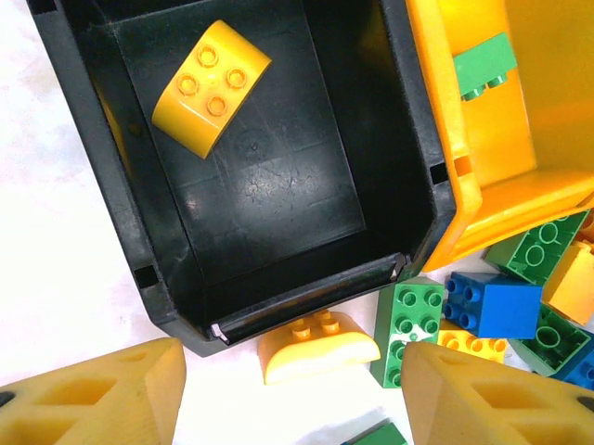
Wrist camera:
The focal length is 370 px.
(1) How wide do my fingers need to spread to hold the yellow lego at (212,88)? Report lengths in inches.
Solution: Roughly 1.3 inches
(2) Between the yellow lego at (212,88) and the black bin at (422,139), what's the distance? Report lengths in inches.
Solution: Roughly 3.9 inches
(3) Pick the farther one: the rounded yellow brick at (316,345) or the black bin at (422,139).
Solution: The rounded yellow brick
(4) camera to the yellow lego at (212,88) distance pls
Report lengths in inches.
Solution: Roughly 6.8 inches
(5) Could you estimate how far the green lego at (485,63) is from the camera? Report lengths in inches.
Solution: Roughly 7.3 inches
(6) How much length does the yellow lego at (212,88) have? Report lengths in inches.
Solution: Roughly 2.4 inches
